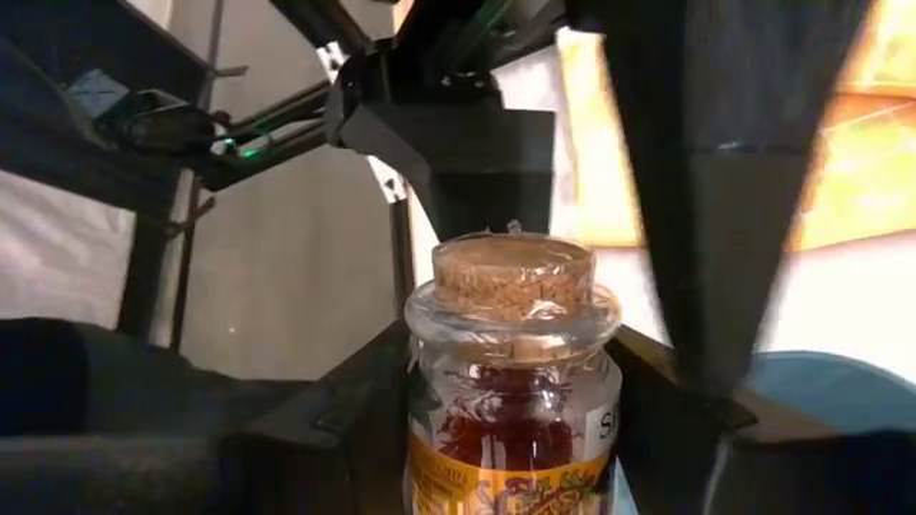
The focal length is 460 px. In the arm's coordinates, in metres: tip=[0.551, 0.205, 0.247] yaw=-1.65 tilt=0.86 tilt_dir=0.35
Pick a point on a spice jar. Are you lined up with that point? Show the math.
Spice jar: at (513, 319)
Going straight down, the gripper lands at: (510, 336)
Error right in the image ≈ 0.012 m
Error up in the image ≈ -0.005 m (measured parallel to the ground, though from here the point appears above the landing spot)
Image right, in the arm's axes = (cos(yaw), sin(yaw)) = (cos(-1.65), sin(-1.65)) = (-0.079, -0.997)
Image up, in the arm's axes = (-sin(yaw), cos(yaw)) = (0.997, -0.079)
Move = error right × image right + error up × image up = 0.012 × (-0.079, -0.997) + (-0.005) × (0.997, -0.079) = (-0.006, -0.012) m
Goal = tip + move = (0.551, 0.205) + (-0.006, -0.012) = (0.545, 0.193) m
Length of the move = √((-0.006)² + (-0.012)²) = 0.013 m
Lined up (within 0.02 m)? 0.013 < 0.02, so yes
